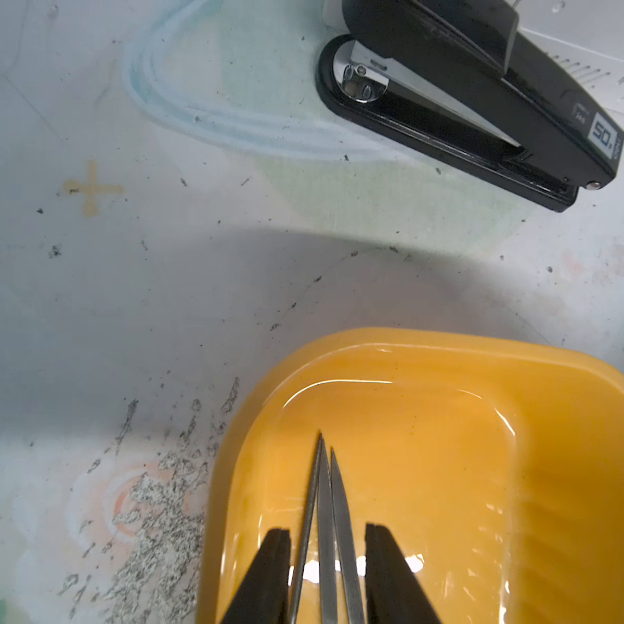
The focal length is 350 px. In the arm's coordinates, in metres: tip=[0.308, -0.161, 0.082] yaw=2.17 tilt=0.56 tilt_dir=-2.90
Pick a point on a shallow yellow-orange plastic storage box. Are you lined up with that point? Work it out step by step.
Shallow yellow-orange plastic storage box: pixel (499, 445)
Going straight down, the gripper lands at: (295, 457)
Gap right in the image ≈ 0.107 m
Gap up in the image ≈ 0.000 m
Image right, in the arm's axes = (cos(yaw), sin(yaw)) = (cos(2.17), sin(2.17)) = (-0.564, 0.826)
Image up, in the arm's axes = (-sin(yaw), cos(yaw)) = (-0.826, -0.564)
Move = gap right × image right + gap up × image up = 0.107 × (-0.564, 0.826) + 0.000 × (-0.826, -0.564) = (-0.060, 0.088) m
New position = tip + move = (0.308, -0.161) + (-0.060, 0.088) = (0.248, -0.073) m
Length of the move = √((-0.060)² + 0.088²) = 0.107 m
Lined up (within 0.02 m)? 0.107 ≥ 0.02, so no
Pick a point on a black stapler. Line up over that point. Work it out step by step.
Black stapler: pixel (437, 74)
Going straight down, the gripper lands at: (295, 457)
Gap right in the image ≈ 0.052 m
Gap up in the image ≈ 0.151 m
Image right, in the arm's axes = (cos(yaw), sin(yaw)) = (cos(2.17), sin(2.17)) = (-0.564, 0.826)
Image up, in the arm's axes = (-sin(yaw), cos(yaw)) = (-0.826, -0.564)
Move = gap right × image right + gap up × image up = 0.052 × (-0.564, 0.826) + 0.151 × (-0.826, -0.564) = (-0.154, -0.042) m
New position = tip + move = (0.308, -0.161) + (-0.154, -0.042) = (0.154, -0.203) m
Length of the move = √((-0.154)² + (-0.042)²) = 0.160 m
Already lined up (within 0.02 m)? 0.160 ≥ 0.02, so no
